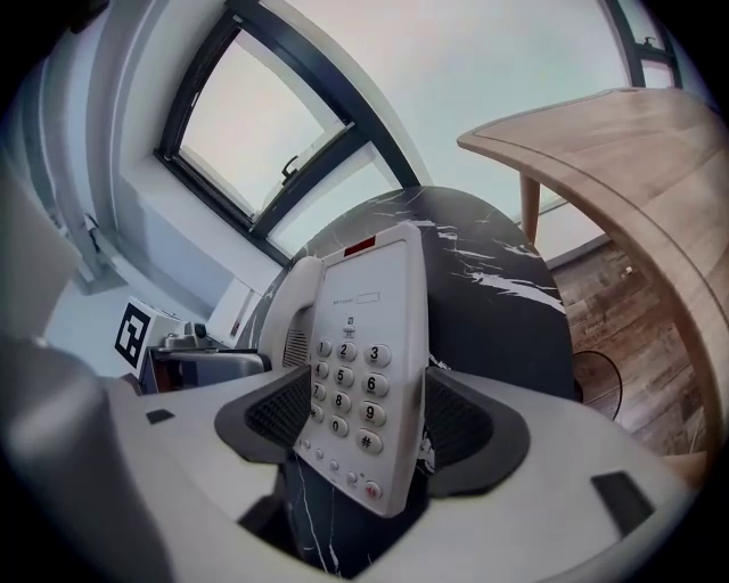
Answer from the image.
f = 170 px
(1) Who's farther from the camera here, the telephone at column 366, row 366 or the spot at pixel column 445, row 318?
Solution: The spot at pixel column 445, row 318
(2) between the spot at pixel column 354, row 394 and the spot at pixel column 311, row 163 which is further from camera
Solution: The spot at pixel column 311, row 163
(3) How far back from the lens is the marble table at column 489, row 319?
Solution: 0.119 meters
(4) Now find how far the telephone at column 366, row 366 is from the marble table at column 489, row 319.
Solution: 0.102 meters
